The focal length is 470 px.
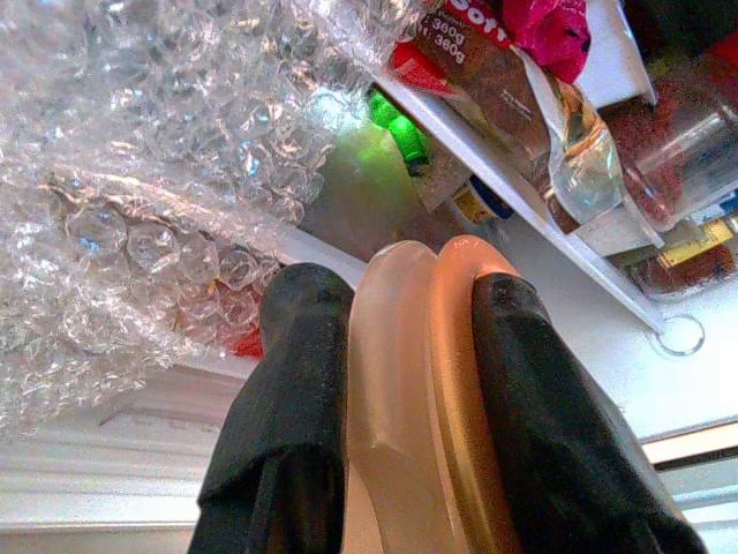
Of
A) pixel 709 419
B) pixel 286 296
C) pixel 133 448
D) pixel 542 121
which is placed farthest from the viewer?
pixel 133 448

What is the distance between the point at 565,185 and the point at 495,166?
4.8 cm

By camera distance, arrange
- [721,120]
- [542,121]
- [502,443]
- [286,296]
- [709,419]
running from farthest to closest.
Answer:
1. [709,419]
2. [721,120]
3. [542,121]
4. [286,296]
5. [502,443]

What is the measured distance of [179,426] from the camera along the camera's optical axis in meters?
0.70

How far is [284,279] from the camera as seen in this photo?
10.1 cm

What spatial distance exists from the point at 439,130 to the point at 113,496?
67.6 cm

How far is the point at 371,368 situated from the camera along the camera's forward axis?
7.4 centimetres

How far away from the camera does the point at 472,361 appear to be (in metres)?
0.07

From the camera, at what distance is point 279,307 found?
8.9 centimetres

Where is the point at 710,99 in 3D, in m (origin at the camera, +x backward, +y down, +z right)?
(-0.315, -0.120, 0.227)

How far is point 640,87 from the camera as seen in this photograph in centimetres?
32.7

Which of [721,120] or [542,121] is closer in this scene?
[542,121]

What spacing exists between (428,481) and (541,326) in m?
0.03

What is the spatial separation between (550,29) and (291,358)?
0.26 meters

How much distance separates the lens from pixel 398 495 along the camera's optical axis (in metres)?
0.07

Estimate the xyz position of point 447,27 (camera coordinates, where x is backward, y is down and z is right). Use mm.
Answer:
(-222, -119, 34)

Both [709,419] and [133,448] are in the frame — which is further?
[133,448]

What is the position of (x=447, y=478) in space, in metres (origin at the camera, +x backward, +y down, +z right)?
(-0.061, 0.027, 0.009)

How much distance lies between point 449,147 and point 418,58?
5.8 centimetres

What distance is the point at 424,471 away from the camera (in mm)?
63

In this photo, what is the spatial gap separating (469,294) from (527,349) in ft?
0.08

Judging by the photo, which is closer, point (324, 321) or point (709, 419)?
point (324, 321)

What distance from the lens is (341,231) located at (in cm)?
42.8
